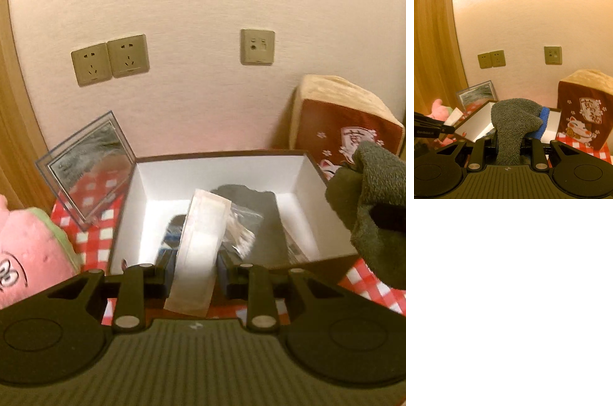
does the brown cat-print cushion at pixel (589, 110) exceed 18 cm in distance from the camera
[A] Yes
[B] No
A
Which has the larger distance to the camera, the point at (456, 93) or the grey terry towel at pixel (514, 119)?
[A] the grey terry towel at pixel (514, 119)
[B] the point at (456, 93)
B
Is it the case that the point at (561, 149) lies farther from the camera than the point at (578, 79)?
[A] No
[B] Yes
A
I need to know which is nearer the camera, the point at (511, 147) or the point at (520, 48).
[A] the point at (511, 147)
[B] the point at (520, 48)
A
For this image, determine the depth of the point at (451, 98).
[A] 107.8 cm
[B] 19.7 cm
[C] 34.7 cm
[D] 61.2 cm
D
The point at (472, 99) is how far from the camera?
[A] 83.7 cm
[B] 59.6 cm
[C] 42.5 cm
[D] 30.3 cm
B
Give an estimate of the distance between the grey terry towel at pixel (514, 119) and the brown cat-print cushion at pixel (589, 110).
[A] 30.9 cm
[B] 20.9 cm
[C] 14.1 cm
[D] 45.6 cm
A
